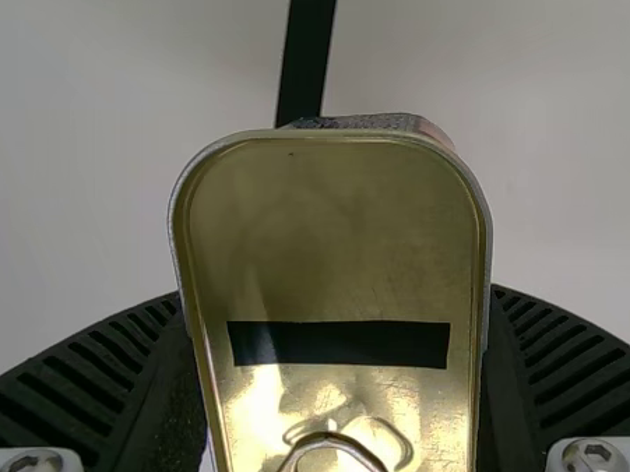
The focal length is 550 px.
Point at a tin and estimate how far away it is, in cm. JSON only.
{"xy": [334, 231], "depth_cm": 9.5}
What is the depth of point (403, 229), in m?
0.094
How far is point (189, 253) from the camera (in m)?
0.097
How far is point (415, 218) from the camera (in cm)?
9.3
